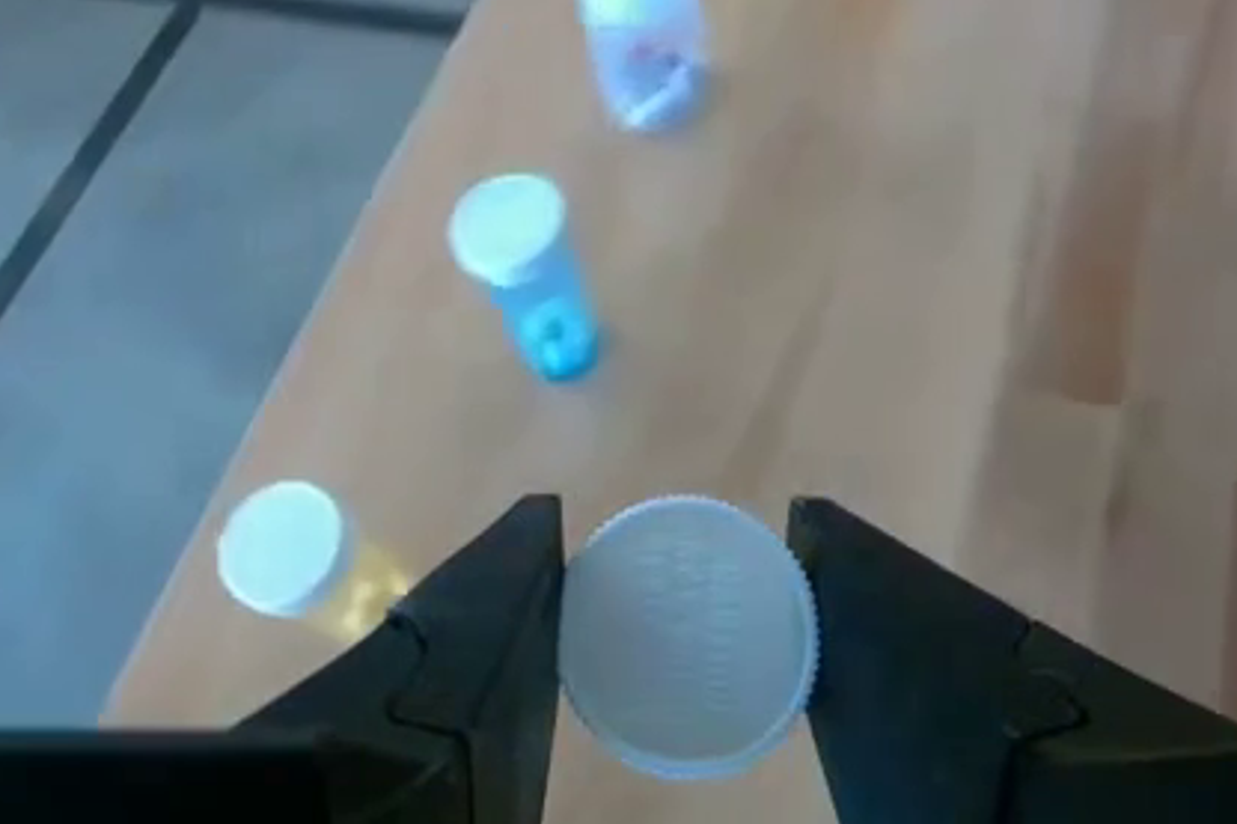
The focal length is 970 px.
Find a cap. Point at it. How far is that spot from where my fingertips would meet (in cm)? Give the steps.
Where the fingertips would meet: pixel (693, 546), depth ≈ 11.0 cm
Cap: pixel (688, 626), depth ≈ 9.0 cm
Forward = object depth − fingertip depth = 9.0 − 11.0 = -2.0 cm
Right of the fingertips ≈ -0.2 cm
Down from the fingertips ≈ 0.4 cm
Distance = √(forward² + right² + down²) = √((-2.0)² + (-0.2)² + 0.4²) = 2.0 cm
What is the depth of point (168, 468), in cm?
140.0
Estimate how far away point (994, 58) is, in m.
0.29
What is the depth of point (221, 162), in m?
1.66
